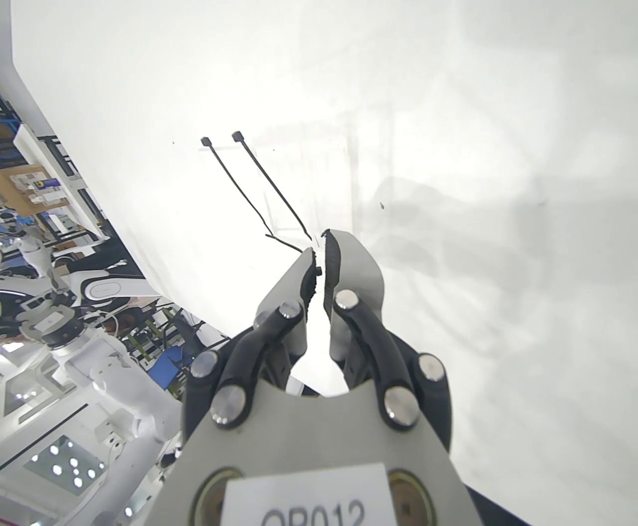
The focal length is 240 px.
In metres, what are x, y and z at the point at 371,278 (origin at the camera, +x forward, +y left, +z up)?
(0.098, -0.022, -0.012)

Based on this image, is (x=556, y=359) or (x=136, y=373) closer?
(x=556, y=359)

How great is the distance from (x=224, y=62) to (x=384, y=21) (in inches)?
4.54

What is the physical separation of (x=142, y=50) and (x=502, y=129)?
0.287 meters

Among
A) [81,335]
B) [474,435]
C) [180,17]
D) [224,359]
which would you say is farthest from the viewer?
[81,335]

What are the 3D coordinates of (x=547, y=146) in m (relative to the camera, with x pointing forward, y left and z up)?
(0.088, -0.088, 0.041)

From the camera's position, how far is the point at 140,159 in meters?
0.307

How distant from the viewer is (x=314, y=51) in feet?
0.394

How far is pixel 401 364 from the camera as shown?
0.221ft

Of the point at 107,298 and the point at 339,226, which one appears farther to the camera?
the point at 107,298

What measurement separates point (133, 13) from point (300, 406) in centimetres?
30.6

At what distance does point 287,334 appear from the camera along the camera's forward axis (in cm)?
8.1

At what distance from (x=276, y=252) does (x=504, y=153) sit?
185 millimetres

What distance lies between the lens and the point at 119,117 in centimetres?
28.3

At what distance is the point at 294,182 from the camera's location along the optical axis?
0.560 ft

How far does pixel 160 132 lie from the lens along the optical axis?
245 mm

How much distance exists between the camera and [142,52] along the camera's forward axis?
197 millimetres
